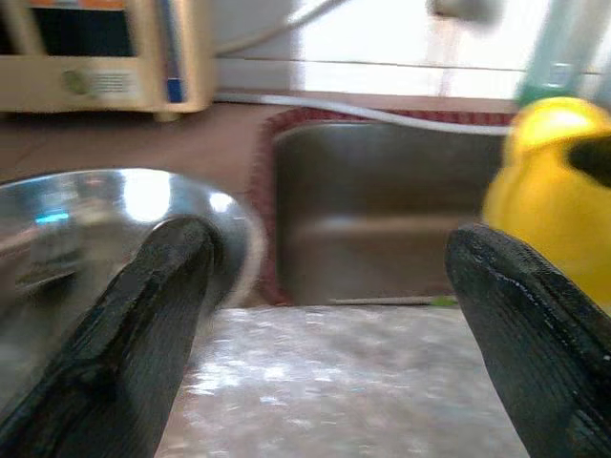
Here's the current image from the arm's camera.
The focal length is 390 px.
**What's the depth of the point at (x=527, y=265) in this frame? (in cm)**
7.4

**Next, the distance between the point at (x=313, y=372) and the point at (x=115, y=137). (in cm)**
29.8

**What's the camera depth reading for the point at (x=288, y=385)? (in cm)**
12.2

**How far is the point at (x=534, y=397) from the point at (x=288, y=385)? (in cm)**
7.4

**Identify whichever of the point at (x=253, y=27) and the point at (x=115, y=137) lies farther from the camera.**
point at (x=253, y=27)

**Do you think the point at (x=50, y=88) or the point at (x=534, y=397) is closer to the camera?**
point at (x=534, y=397)

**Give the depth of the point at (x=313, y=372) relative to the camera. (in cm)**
12.5

